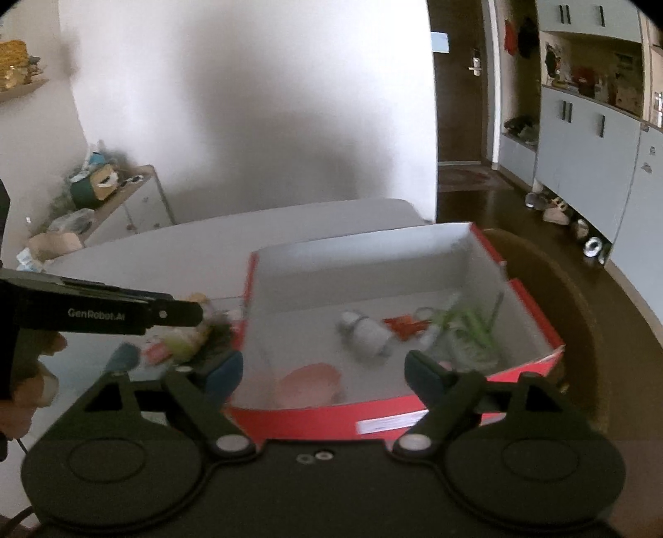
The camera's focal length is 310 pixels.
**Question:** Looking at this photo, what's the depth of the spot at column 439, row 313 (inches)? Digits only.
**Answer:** 14.2

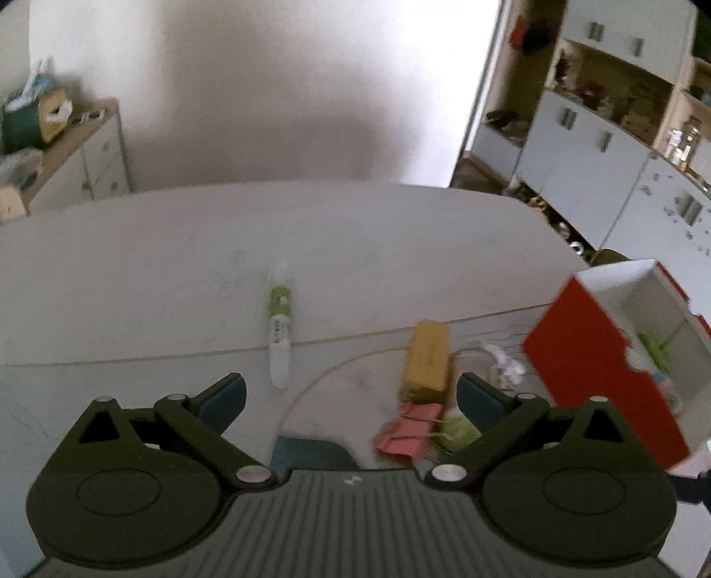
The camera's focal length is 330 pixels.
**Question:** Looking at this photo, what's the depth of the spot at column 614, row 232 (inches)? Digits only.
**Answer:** 58.6

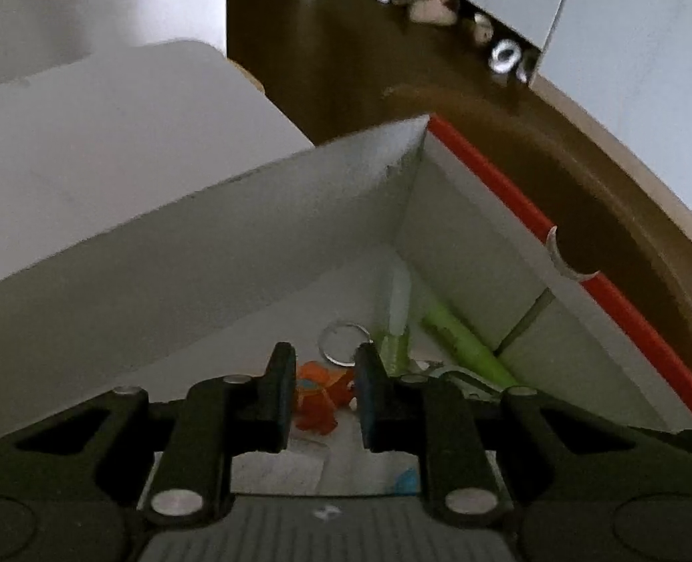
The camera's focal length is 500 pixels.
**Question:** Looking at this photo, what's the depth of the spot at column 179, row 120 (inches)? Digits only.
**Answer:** 14.4

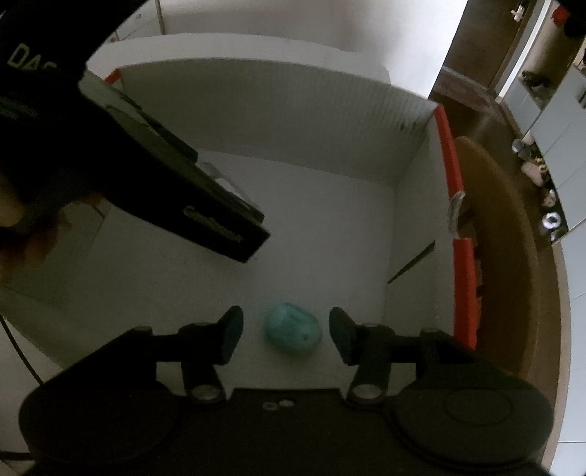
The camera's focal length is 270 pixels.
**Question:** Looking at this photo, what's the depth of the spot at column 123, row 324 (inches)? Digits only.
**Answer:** 8.4

